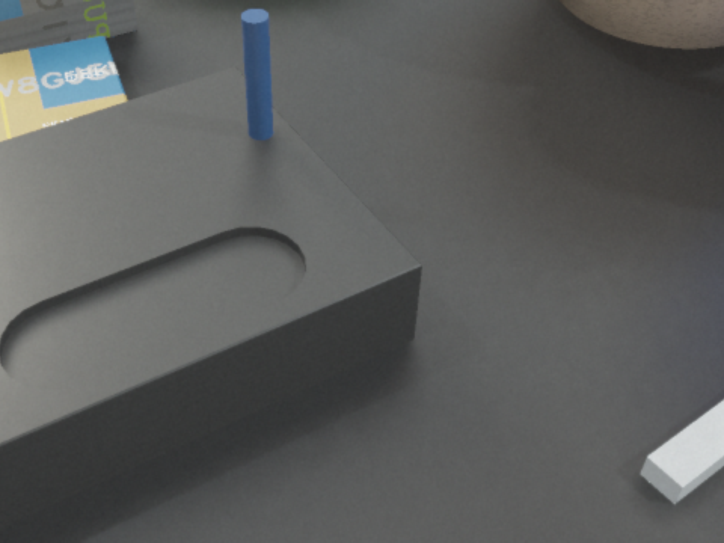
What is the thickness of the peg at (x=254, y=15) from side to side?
0.8 cm
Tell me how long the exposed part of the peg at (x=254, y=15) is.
4.2 cm
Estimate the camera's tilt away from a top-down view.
45°
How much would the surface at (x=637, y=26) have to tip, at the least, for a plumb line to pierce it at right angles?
47°
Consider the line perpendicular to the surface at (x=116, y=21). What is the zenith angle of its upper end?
90°
